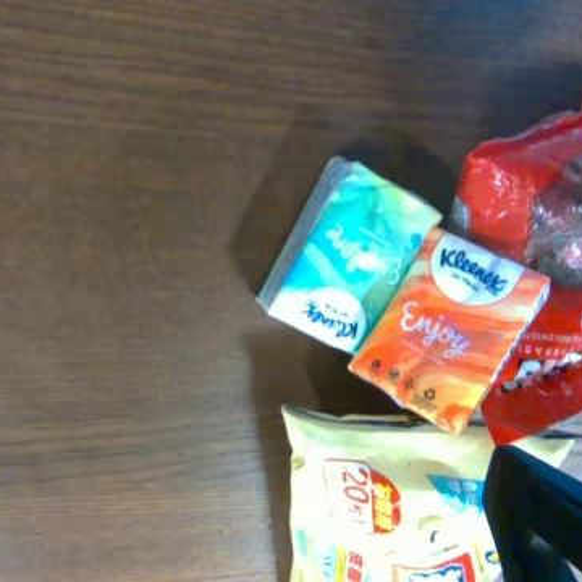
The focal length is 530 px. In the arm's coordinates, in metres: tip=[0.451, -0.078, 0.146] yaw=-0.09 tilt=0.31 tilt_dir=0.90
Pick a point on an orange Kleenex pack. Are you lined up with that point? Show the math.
Orange Kleenex pack: pixel (435, 350)
Spot straight below the gripper: (172, 298)
Offset right in the image ≈ 0.106 m
Offset up in the image ≈ -0.015 m
Image right, in the arm's axes = (cos(yaw), sin(yaw)) = (cos(-0.09), sin(-0.09)) = (0.996, -0.090)
Image up, in the arm's axes = (-sin(yaw), cos(yaw)) = (0.090, 0.996)
Move = offset right · image right + offset up · image up = 0.106 · (0.996, -0.090) + (-0.015) · (0.090, 0.996) = (0.104, -0.024) m
New position = tip + move = (0.451, -0.078) + (0.104, -0.024) = (0.555, -0.102) m
Length of the move = √(0.104² + (-0.024)²) = 0.107 m
Lined up (within 0.02 m)? 0.107 ≥ 0.02, so no
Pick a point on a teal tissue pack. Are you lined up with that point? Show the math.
Teal tissue pack: pixel (367, 220)
Spot straight below the gripper: (172, 298)
Offset right in the image ≈ 0.081 m
Offset up in the image ≈ 0.037 m
Image right, in the arm's axes = (cos(yaw), sin(yaw)) = (cos(-0.09), sin(-0.09)) = (0.996, -0.090)
Image up, in the arm's axes = (-sin(yaw), cos(yaw)) = (0.090, 0.996)
Move = offset right · image right + offset up · image up = 0.081 · (0.996, -0.090) + 0.037 · (0.090, 0.996) = (0.084, 0.030) m
New position = tip + move = (0.451, -0.078) + (0.084, 0.030) = (0.535, -0.048) m
Length of the move = √(0.084² + 0.030²) = 0.089 m
Lined up (within 0.02 m)? 0.089 ≥ 0.02, so no
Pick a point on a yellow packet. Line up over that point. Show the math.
Yellow packet: pixel (388, 524)
Spot straight below the gripper: (172, 298)
Offset right in the image ≈ 0.093 m
Offset up in the image ≈ -0.097 m
Image right, in the arm's axes = (cos(yaw), sin(yaw)) = (cos(-0.09), sin(-0.09)) = (0.996, -0.090)
Image up, in the arm's axes = (-sin(yaw), cos(yaw)) = (0.090, 0.996)
Move = offset right · image right + offset up · image up = 0.093 · (0.996, -0.090) + (-0.097) · (0.090, 0.996) = (0.084, -0.105) m
New position = tip + move = (0.451, -0.078) + (0.084, -0.105) = (0.535, -0.183) m
Length of the move = √(0.084² + (-0.105)²) = 0.134 m
Lined up already (within 0.02 m)? 0.134 ≥ 0.02, so no
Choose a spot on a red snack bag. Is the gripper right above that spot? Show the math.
Red snack bag: pixel (558, 199)
Spot straight below the gripper: (172, 298)
Offset right in the image ≈ 0.156 m
Offset up in the image ≈ 0.048 m
Image right, in the arm's axes = (cos(yaw), sin(yaw)) = (cos(-0.09), sin(-0.09)) = (0.996, -0.090)
Image up, in the arm's axes = (-sin(yaw), cos(yaw)) = (0.090, 0.996)
Move = offset right · image right + offset up · image up = 0.156 · (0.996, -0.090) + 0.048 · (0.090, 0.996) = (0.160, 0.034) m
New position = tip + move = (0.451, -0.078) + (0.160, 0.034) = (0.611, -0.044) m
Length of the move = √(0.160² + 0.034²) = 0.164 m
Lined up (within 0.02 m)? 0.164 ≥ 0.02, so no
